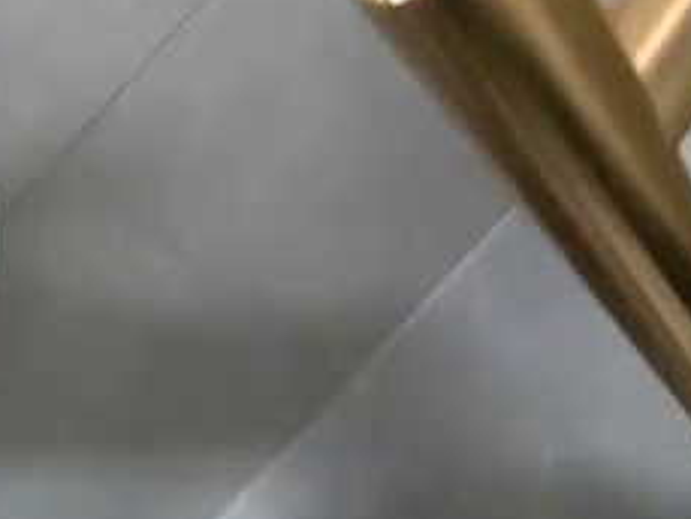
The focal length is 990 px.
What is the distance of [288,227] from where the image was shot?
0.788 m

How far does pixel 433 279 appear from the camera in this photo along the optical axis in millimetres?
893

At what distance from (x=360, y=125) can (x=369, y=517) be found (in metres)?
0.332

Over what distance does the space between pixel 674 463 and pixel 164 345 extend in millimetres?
400

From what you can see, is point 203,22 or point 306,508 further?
point 306,508

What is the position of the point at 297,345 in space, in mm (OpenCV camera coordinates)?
(-43, 74, 866)

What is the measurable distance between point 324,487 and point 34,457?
250 millimetres

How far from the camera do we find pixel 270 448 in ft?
3.027

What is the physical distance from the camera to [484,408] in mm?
836

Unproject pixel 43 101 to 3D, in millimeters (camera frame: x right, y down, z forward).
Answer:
(-198, -104, 637)

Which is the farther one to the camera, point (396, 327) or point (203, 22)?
point (396, 327)

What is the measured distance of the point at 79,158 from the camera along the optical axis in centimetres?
67.7

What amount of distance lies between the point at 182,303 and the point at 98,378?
92 millimetres

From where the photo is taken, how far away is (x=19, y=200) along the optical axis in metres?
0.675

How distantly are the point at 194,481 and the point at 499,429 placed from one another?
0.282m

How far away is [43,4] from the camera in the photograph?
59.3cm

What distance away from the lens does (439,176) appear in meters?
0.824

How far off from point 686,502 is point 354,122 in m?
0.367

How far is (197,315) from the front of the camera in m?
0.800

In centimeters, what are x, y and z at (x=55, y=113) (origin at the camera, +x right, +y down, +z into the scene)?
(-19.3, -9.8, 64.8)
